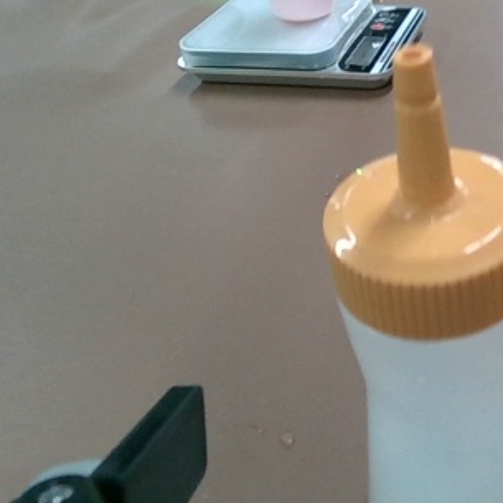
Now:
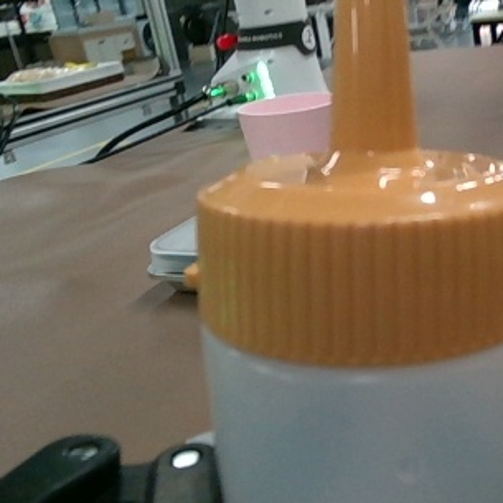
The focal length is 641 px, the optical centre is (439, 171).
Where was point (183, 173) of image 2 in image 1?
out of view
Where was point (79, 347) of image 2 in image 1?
[138, 124]
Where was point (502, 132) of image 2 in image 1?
out of view
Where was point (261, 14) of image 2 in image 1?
out of view
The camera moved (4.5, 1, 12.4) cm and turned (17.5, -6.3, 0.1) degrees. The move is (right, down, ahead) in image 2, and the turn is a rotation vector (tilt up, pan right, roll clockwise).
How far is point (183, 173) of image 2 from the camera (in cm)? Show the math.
Match in image 1: out of view, so can't triangulate
Depth by eye ≈ 77.8 cm
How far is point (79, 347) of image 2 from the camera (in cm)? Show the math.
Match in image 1: (138, 124)
Lens distortion: small
Without the rotation = (138, 124) rotated by (-17.5, 6.3, -0.1) degrees = (215, 321)
Disparity in x = 215 - 79 = 136 px
Pixels from centre = 215 - 439 = -224 px
Depth = (focal length * move right - pixels from centre * move ahead) / disparity = (641 * 4.5 - (-224) * 12.4) / 136 = (2884.5 - (-2777.6)) / 136 = 5662.1 / 136 = 41.6 cm
